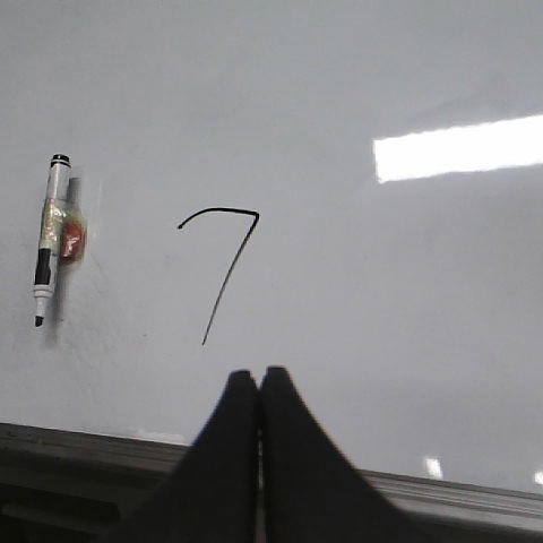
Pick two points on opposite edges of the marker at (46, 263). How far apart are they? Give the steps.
Physical span ≈ 13.7 cm
Opposite edges: (38, 326), (61, 155)
Apparent span = √((61 − 38)² + (326 − 155)²) = 173 px
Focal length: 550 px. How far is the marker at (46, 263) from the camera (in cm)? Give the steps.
Depth = focal length × physical span ÷ apparent span = 550 × 13.7 ÷ 173 = 43.6 cm
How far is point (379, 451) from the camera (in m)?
0.30
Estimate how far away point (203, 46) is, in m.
0.45
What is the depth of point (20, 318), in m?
0.44
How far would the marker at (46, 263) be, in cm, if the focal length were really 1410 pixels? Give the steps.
Depth = focal length × physical span ÷ apparent span = 1410 × 13.7 ÷ 173 = 111.7 cm
